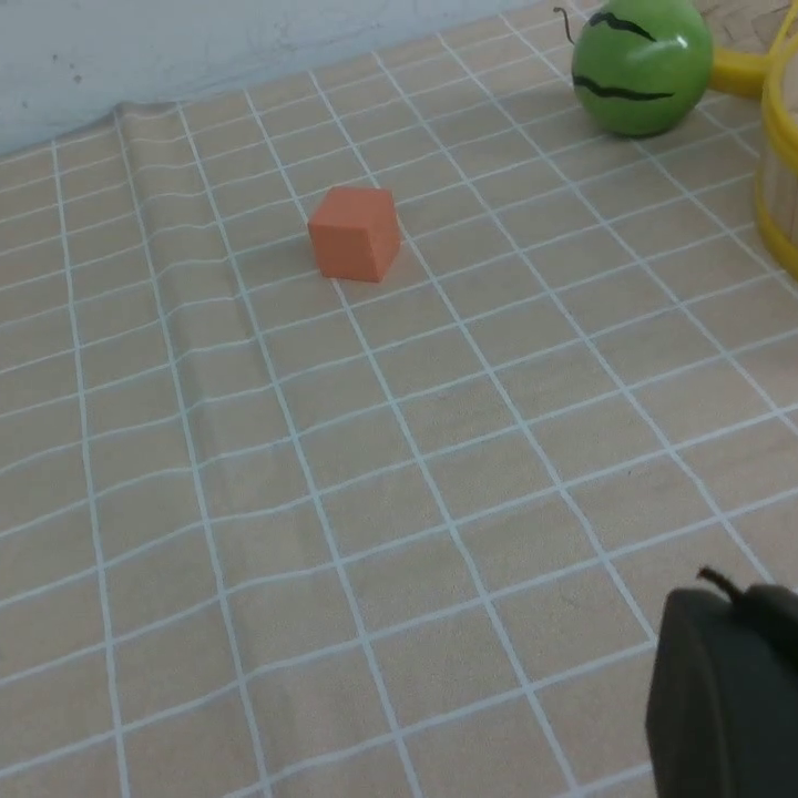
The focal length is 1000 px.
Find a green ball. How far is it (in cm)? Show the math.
Position in the image: (641, 64)
Edges: (572, 68), (710, 68)
Apparent span = 710 − 572 = 138 px
Real span ≈ 7.3 cm
Depth = focal length × real span ÷ apparent span = 1000 × 7.3 ÷ 138 = 52.9 cm
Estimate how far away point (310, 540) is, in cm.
41.1
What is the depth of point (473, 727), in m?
0.339
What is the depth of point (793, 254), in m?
0.462
